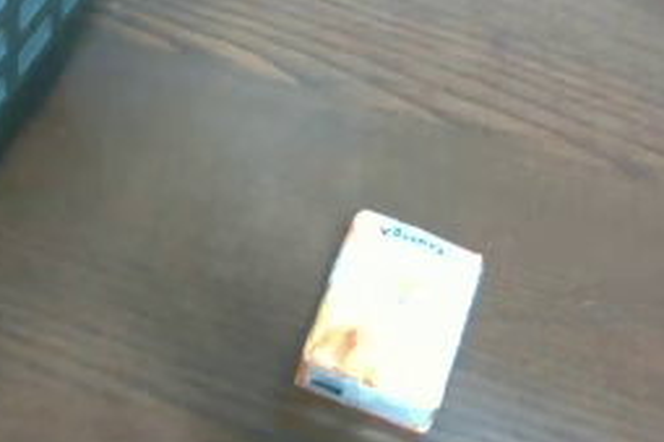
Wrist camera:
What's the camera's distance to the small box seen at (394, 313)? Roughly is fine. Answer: approx. 0.31 m
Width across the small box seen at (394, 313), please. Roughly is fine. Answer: approx. 0.05 m
